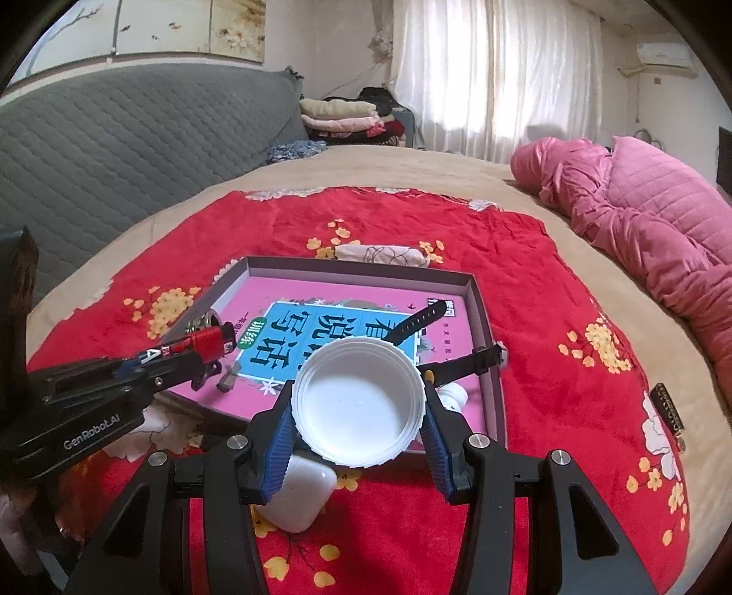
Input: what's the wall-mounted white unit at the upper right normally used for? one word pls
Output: Cooling
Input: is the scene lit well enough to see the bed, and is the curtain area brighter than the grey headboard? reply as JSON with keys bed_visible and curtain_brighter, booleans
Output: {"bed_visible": true, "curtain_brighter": true}
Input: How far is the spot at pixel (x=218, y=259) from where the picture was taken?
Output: 408 millimeters
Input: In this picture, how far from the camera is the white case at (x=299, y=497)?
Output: 152 millimeters
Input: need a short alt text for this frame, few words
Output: Gripper holding white lid over red bedding
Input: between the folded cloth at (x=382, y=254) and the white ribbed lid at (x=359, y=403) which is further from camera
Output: The folded cloth
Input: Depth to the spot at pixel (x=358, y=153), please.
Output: 1307 millimeters
